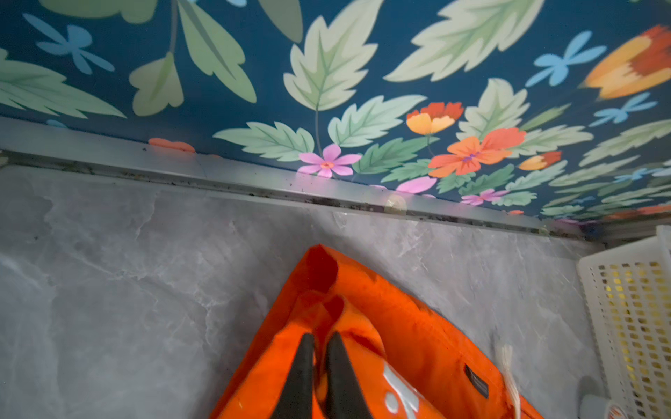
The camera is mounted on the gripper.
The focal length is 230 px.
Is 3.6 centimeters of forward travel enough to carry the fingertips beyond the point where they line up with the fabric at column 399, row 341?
No.
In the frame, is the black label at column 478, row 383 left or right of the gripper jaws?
right
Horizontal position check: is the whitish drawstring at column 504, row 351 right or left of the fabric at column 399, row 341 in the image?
right
